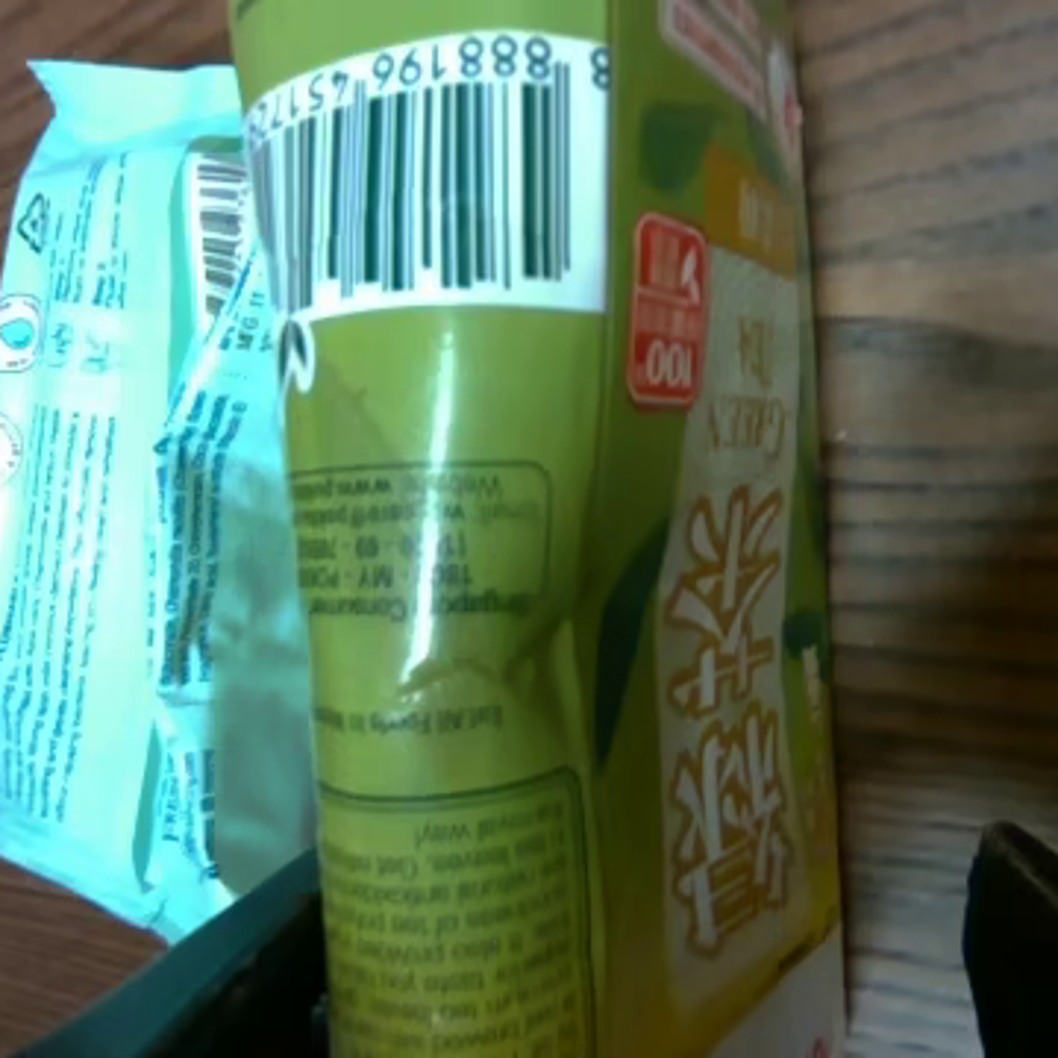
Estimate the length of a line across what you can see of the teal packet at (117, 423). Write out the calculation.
Real span ≈ 13.4 cm
Opposite edges: (107, 69), (133, 921)
Apparent span = √((133 - 107)² + (921 - 69)²) = 852 px
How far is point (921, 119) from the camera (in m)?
0.115
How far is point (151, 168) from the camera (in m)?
0.134
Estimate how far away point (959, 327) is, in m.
0.115
